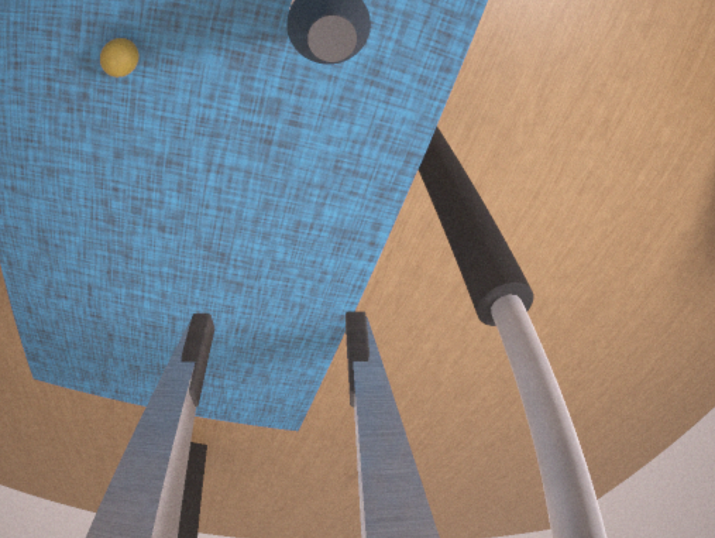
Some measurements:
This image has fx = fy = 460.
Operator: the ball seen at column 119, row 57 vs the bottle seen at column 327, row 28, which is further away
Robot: the ball
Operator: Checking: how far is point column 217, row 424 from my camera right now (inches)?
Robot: around 94.1 in
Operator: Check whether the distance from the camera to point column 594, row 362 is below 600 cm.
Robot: yes
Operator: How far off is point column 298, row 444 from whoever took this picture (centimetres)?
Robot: around 258.6 cm
